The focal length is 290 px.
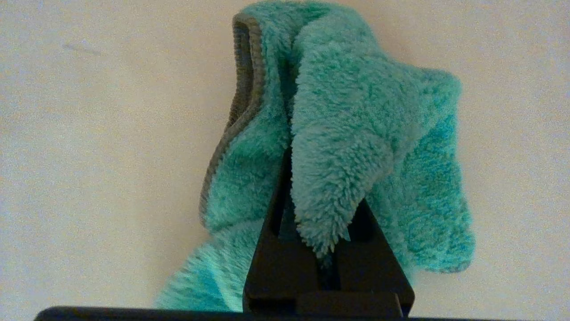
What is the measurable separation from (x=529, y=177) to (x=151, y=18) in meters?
0.237

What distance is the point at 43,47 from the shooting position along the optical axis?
17.0 centimetres

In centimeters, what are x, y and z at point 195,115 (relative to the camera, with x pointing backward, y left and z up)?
(-16.5, 5.2, 2.8)

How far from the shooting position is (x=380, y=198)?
125 mm

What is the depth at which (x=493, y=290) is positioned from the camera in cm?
15.5

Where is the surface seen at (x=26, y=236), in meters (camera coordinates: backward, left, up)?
(-0.157, 0.142, -0.039)

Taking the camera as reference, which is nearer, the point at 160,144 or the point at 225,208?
the point at 225,208

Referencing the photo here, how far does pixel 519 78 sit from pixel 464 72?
0.032 meters

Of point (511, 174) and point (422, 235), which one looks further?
point (511, 174)

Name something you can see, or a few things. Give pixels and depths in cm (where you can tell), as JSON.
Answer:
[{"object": "cloth", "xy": [339, 133]}, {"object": "tabletop", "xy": [111, 133], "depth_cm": 16.4}]

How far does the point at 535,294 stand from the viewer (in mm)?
154

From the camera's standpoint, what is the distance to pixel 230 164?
0.123m

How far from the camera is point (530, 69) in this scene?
16.8cm

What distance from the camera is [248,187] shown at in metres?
0.125

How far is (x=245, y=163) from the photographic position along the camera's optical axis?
0.124 metres

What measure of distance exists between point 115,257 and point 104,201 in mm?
32

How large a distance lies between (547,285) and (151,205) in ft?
0.717
